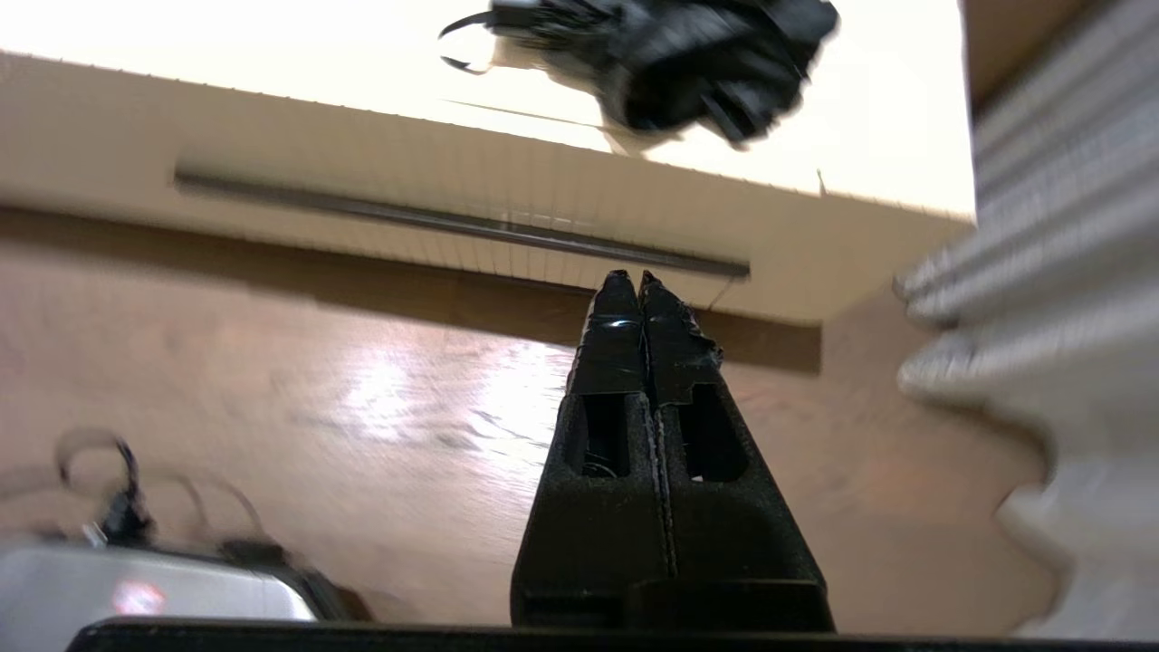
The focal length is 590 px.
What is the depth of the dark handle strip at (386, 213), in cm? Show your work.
Physical size ≈ 58.6 cm
Edges: (173, 179), (749, 272)
Size in the image = √((749 − 173)² + (272 − 179)²) = 583 px
Depth = focal length × physical size ÷ size in the image = 590 × 58.6 ÷ 583 = 59.3 cm
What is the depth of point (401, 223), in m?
0.589
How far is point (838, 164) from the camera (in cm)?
45.4
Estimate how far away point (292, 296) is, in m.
0.823
